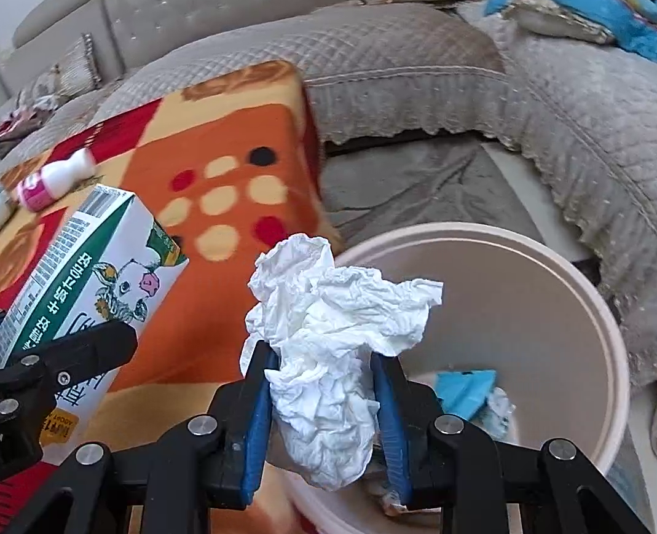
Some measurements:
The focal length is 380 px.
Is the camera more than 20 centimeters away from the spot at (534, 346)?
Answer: yes
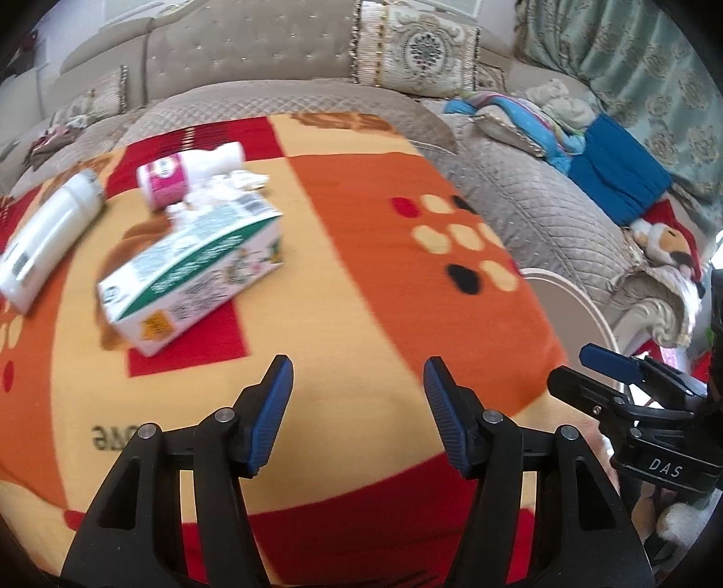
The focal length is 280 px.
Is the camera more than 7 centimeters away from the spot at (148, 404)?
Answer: yes
